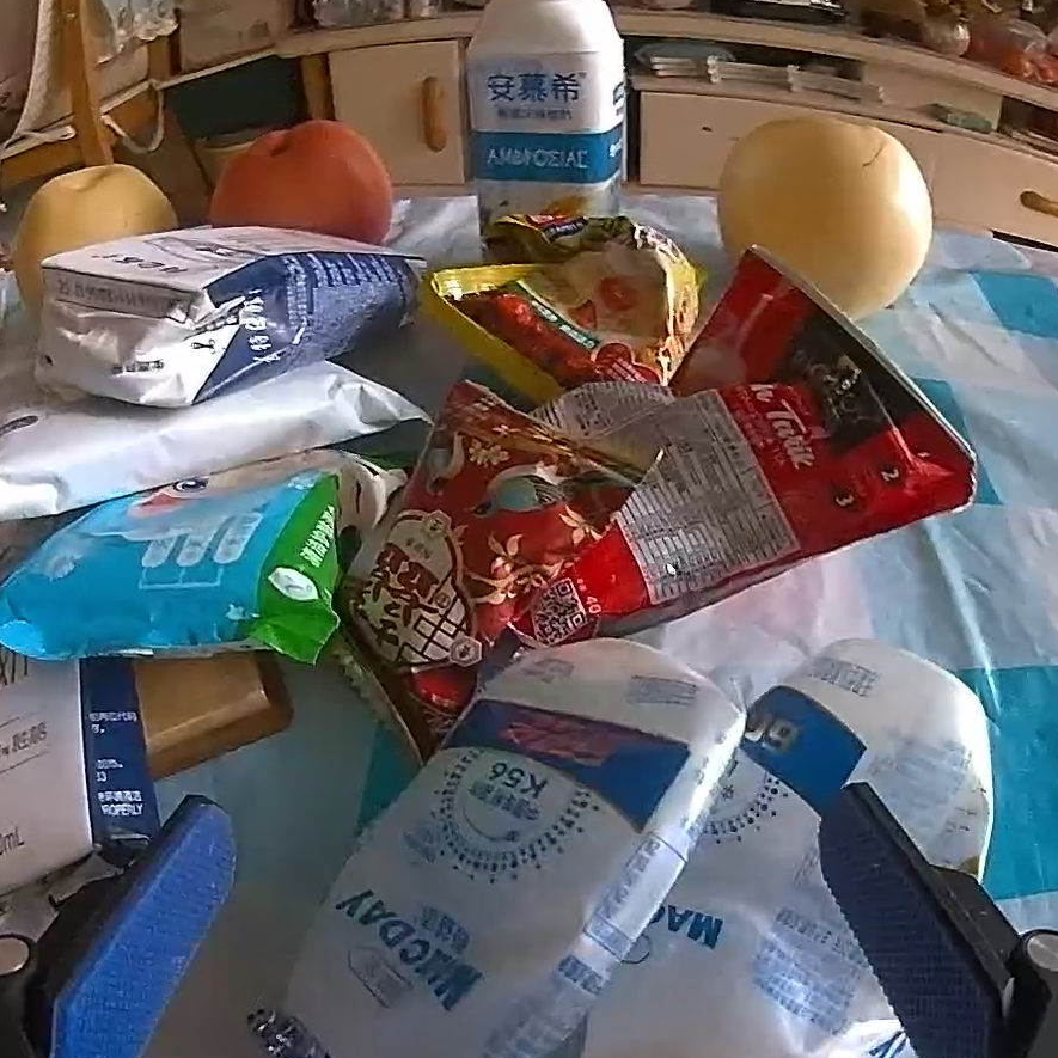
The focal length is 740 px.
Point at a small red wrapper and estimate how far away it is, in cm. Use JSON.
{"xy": [505, 500], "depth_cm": 13.8}
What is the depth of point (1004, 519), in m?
0.181
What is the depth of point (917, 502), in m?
0.146
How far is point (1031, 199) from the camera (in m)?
1.007
